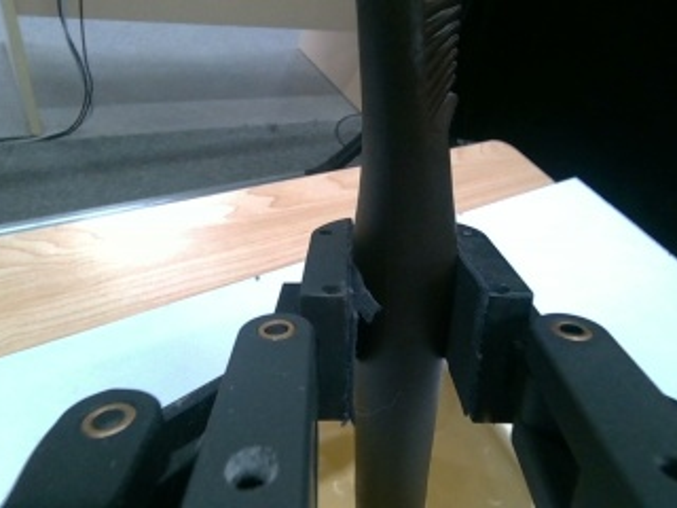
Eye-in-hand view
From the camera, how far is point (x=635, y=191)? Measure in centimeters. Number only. 107.0
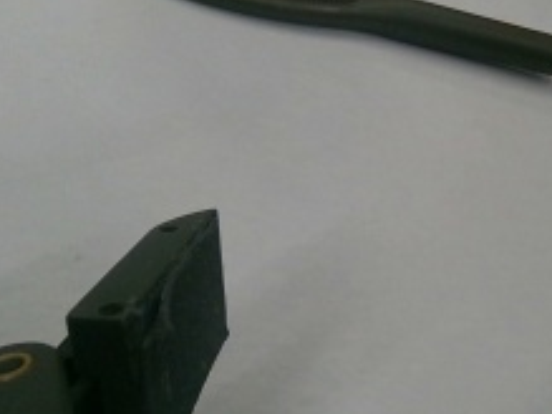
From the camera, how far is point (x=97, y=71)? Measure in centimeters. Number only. 19.7
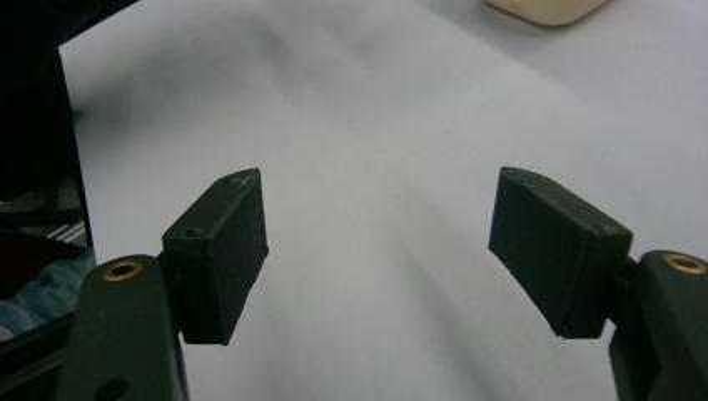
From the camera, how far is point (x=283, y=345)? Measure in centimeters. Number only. 16.7
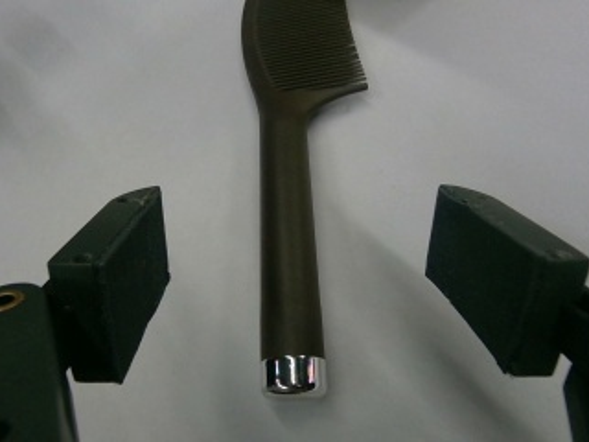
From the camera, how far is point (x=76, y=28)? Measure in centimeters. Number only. 24.5
